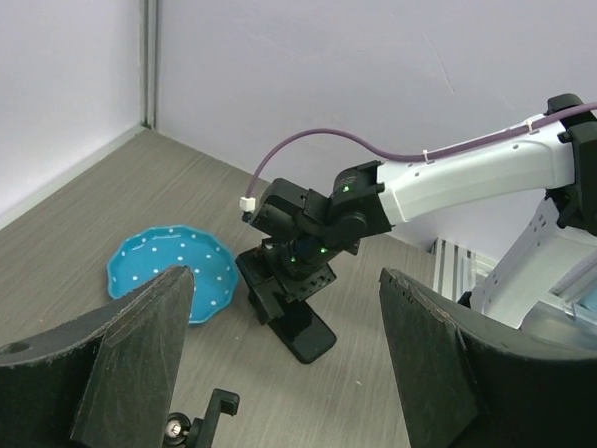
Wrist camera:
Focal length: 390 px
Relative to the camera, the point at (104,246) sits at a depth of 637 millimeters.
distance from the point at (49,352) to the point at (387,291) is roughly 104 millimeters
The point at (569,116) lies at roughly 360 millimeters from the camera.
